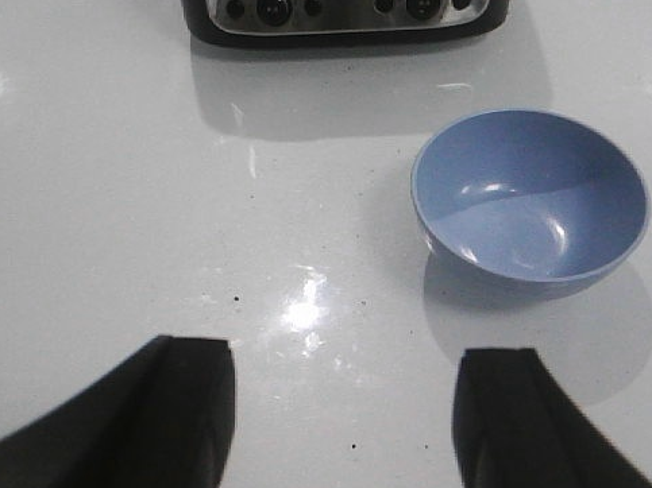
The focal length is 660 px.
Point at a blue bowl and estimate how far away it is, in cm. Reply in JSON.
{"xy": [531, 201], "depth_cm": 44.2}
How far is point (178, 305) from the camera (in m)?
0.41
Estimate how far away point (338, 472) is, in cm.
34.0
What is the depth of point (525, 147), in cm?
43.5
